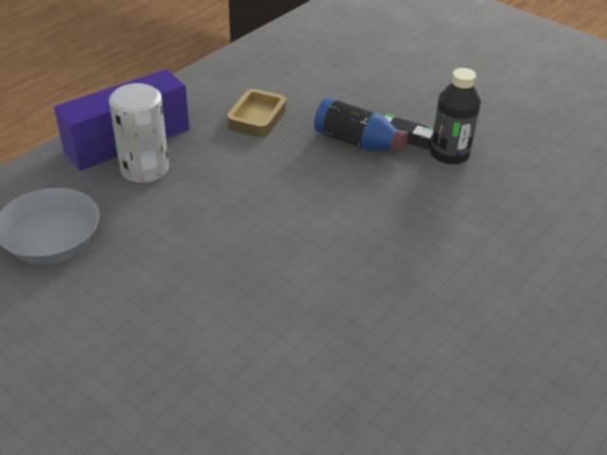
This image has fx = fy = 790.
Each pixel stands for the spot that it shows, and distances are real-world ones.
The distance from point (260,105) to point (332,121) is 5 inches.
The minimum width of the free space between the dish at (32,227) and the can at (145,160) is 3 inches.
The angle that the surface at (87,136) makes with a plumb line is 0°.
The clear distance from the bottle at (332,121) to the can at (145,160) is 9 inches.
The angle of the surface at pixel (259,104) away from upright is 88°.
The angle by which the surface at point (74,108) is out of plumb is 90°.
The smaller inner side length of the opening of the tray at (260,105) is 2 inches.
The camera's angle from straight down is 48°.
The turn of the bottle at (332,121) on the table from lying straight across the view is 30°.
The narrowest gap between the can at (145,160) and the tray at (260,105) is 5 inches.
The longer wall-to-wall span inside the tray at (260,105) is 3 inches.
